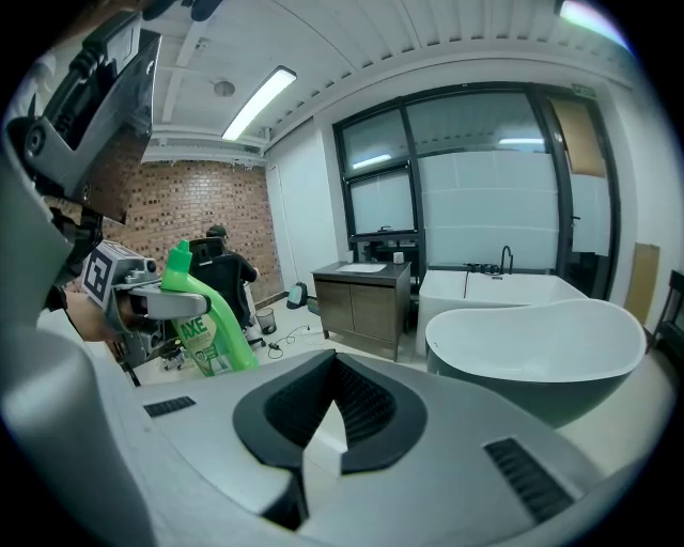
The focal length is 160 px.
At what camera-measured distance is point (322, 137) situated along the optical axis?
163.7cm

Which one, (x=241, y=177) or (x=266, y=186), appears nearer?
(x=241, y=177)

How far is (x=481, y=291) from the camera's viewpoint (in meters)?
1.240

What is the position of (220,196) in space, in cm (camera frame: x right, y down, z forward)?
(-169.6, -109.4, 189.7)

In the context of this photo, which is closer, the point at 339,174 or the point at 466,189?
the point at 466,189

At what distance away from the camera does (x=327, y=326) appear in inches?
60.51

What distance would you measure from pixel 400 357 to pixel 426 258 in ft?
3.724

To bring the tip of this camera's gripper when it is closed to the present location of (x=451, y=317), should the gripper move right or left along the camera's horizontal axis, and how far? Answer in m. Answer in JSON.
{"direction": "right", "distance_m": 0.720}

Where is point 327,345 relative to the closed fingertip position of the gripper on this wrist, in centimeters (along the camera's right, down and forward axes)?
(-10.2, 68.1, 141.4)

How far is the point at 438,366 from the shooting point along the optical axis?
2.046 feet

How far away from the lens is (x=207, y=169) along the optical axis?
1673mm

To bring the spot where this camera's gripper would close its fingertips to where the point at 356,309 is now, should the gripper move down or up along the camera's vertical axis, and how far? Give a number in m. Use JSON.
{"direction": "down", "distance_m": 0.248}

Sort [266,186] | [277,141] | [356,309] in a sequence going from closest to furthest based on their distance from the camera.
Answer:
[356,309] < [277,141] < [266,186]

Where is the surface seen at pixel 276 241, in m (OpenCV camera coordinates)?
(-1.104, -0.531, 2.733)

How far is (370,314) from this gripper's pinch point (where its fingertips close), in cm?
116.4

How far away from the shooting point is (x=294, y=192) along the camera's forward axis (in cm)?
216.3

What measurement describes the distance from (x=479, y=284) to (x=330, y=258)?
5.552 ft

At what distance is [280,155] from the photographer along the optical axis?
2125 mm

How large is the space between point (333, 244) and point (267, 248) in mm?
1329

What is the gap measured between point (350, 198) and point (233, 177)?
181.6cm

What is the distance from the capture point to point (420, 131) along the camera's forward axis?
4.372 ft

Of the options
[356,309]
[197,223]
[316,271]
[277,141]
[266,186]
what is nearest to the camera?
[356,309]

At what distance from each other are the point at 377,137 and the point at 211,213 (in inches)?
94.82

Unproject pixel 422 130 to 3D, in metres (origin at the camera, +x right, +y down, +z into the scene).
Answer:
(0.925, -1.554, 1.318)

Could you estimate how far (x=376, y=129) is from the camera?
159.3 cm

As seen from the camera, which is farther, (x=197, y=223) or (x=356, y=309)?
(x=197, y=223)

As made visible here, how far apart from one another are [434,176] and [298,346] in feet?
7.472
